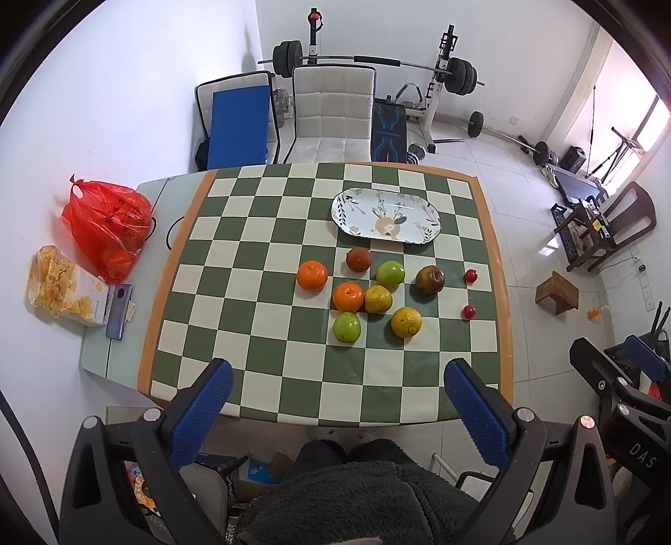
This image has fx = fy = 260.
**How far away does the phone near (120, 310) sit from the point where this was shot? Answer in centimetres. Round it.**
The phone near (120, 310) sits about 52 cm away.

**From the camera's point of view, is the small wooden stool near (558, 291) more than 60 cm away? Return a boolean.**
True

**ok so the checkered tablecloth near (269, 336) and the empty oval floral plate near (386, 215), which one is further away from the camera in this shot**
The empty oval floral plate, I'd say.

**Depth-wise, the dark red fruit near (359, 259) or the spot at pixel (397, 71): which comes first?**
The dark red fruit near (359, 259), it seems.

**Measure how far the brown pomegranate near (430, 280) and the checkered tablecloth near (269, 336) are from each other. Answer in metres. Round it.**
Close to 0.36 m.

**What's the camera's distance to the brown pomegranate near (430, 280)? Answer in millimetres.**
518 mm or so.

